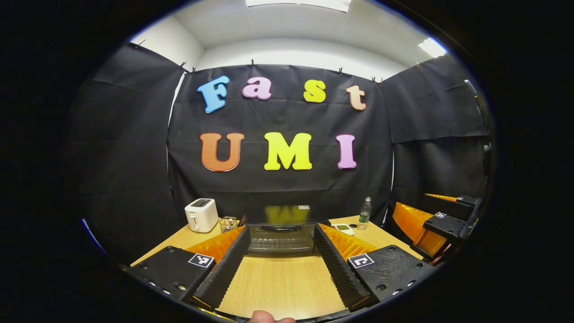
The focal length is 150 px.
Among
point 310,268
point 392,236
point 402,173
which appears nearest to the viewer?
point 310,268

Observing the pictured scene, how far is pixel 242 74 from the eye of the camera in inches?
35.75

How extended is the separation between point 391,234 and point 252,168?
124.1 centimetres

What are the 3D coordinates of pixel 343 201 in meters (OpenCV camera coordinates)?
(0.412, 0.296, 0.948)

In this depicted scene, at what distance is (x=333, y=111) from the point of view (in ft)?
3.200

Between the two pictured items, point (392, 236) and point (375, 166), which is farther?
point (375, 166)

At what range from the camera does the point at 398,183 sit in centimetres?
84.7

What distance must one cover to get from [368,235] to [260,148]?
2.827 ft

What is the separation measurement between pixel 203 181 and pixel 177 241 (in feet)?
1.650

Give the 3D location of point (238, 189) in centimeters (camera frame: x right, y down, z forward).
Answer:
(-31.3, 17.3, 88.0)

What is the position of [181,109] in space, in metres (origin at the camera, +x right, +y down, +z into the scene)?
(-0.790, -0.478, 0.789)

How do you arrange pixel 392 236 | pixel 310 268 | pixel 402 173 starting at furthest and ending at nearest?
pixel 402 173, pixel 392 236, pixel 310 268

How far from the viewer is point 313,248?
44.9 centimetres

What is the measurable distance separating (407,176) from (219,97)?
1.592 metres

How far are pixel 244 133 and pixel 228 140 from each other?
117 millimetres

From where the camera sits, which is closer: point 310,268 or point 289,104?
point 310,268

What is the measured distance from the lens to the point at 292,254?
1.517ft

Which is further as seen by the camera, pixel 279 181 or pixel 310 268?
pixel 279 181

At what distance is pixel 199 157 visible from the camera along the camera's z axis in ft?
2.758

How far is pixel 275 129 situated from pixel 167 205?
0.986 m

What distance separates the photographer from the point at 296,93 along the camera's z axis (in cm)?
95.7

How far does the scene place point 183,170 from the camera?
30.90 inches

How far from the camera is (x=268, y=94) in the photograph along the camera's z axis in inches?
36.76
